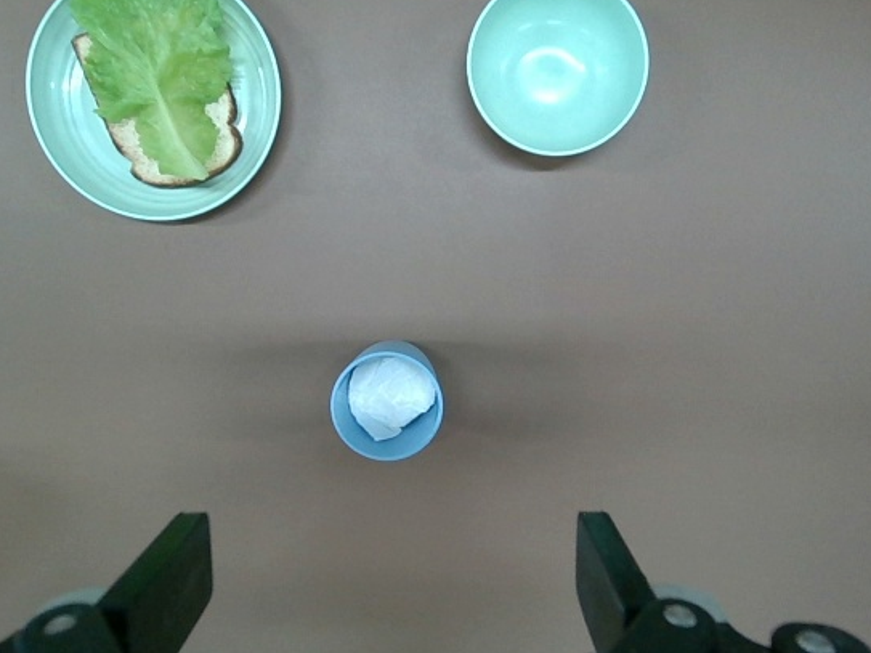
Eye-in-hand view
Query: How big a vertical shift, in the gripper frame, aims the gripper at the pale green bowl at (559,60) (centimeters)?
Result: Up 22 cm.
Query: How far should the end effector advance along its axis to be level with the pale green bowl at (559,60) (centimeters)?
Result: 36 cm.
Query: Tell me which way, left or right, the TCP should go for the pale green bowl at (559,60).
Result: Right.
